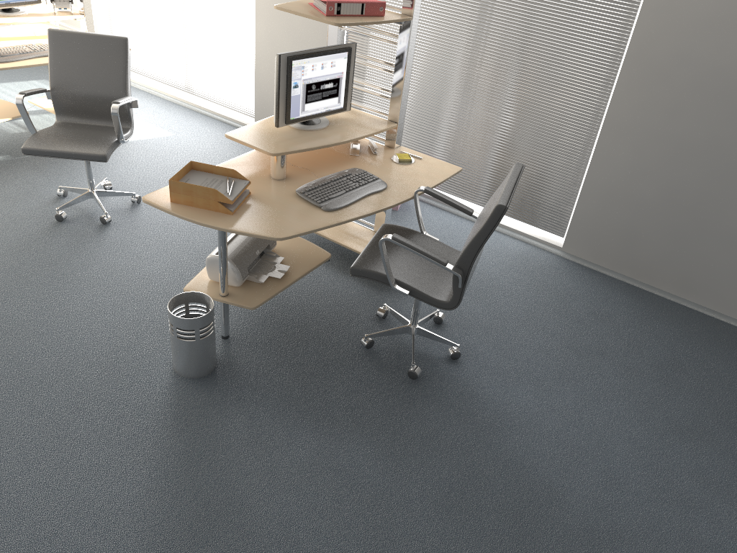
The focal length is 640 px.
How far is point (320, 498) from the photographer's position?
102 inches

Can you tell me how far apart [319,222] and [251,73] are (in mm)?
2902

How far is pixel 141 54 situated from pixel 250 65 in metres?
1.38

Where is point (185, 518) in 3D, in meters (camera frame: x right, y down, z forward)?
(-0.71, 0.93, 2.46)

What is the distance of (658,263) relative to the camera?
13.3 ft

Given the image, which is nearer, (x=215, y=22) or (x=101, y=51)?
(x=101, y=51)

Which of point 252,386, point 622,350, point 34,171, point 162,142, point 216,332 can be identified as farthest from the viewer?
point 162,142

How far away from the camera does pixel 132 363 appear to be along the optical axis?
3.12m

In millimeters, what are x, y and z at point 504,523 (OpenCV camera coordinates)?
(551, 1004, 2592)

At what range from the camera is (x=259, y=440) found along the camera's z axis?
2.81m

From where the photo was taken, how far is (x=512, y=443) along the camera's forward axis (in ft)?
9.68

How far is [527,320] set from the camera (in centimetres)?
373

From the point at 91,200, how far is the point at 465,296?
2.59 m

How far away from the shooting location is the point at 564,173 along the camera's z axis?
421 cm

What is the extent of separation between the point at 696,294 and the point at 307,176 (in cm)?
254

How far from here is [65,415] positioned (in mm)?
2811

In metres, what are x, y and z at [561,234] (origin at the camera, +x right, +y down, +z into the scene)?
(1.33, -0.29, 4.41)

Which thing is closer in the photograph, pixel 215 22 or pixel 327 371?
pixel 327 371

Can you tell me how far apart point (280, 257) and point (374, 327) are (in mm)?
647

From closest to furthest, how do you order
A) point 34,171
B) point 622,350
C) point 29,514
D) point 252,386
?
point 29,514
point 252,386
point 622,350
point 34,171

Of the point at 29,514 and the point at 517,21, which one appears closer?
the point at 29,514

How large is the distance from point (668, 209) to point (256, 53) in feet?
10.9

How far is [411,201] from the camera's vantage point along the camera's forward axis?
189 inches
